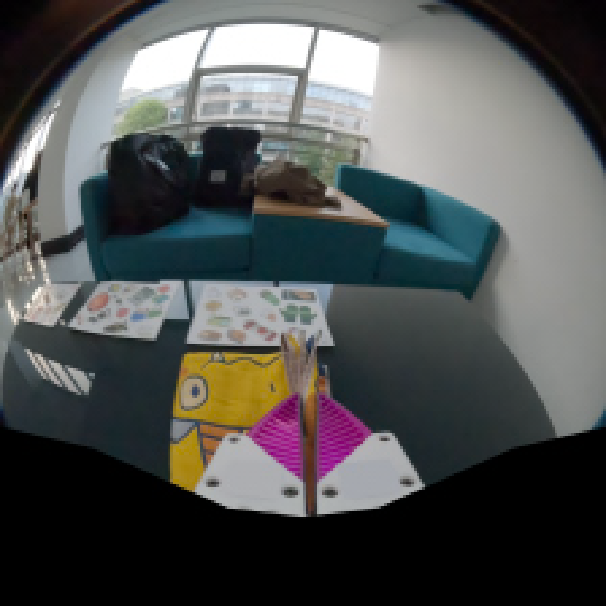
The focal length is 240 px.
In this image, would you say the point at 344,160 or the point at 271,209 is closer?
the point at 271,209

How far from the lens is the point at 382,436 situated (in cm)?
9.4

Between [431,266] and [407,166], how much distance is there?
117.3 cm

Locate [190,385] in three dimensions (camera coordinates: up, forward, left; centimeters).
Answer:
(-9.5, 23.6, 12.8)

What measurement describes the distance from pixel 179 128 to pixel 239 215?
2236 millimetres

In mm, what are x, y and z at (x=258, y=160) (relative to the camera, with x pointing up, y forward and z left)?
(724, 1043, 231)

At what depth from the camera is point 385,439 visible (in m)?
0.09

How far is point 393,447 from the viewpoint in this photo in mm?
84

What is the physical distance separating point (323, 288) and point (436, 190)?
1.24 m

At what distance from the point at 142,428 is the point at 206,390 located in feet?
0.31

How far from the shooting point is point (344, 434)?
0.329 ft

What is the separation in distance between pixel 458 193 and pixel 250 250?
122.9 cm

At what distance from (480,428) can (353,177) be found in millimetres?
1346

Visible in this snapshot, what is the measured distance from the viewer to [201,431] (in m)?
0.20

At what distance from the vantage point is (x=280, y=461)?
82mm

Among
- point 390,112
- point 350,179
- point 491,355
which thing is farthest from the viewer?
point 390,112

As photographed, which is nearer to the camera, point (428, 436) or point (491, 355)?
point (428, 436)

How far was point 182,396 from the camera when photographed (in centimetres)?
22.4

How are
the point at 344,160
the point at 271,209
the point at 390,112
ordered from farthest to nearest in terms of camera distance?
the point at 344,160
the point at 390,112
the point at 271,209

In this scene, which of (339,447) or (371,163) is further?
(371,163)

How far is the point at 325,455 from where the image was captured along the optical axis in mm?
85

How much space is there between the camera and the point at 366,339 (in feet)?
1.17

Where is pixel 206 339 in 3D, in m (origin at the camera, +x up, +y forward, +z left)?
(-0.052, 0.309, 0.135)
